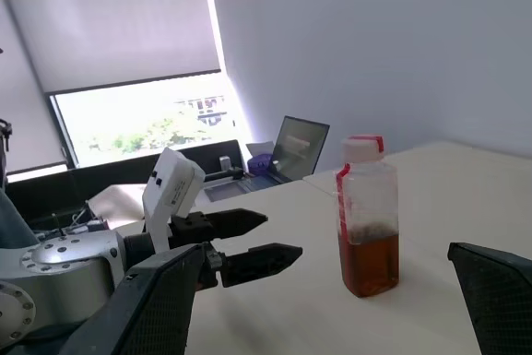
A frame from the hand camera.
Suppose the laptop and the cap at (360, 147) were aligned directly in front of the lens, one behind the other. Which would be hidden, the cap at (360, 147) or the laptop? -> the laptop
Which half of the photo could be discarded by mistake without losing the bottle at (367, 180), right or left? -> left
